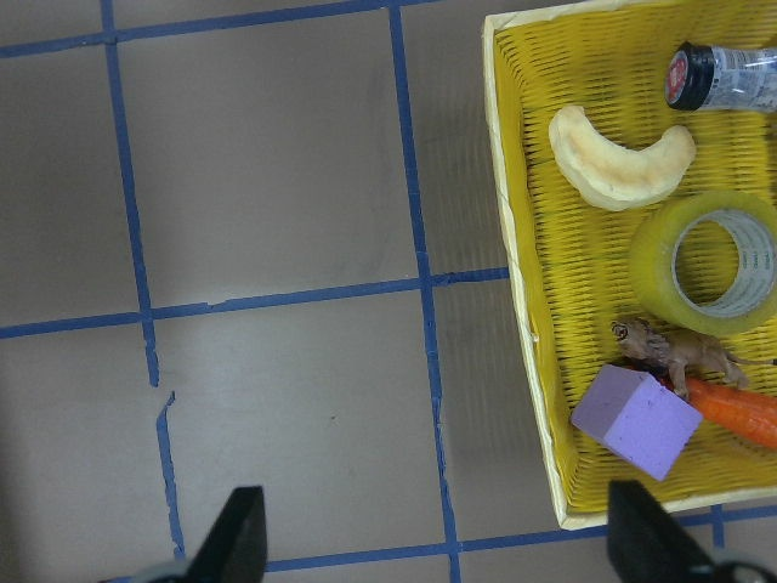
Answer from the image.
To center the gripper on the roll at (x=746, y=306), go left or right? right
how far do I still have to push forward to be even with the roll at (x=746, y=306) around 11.2in
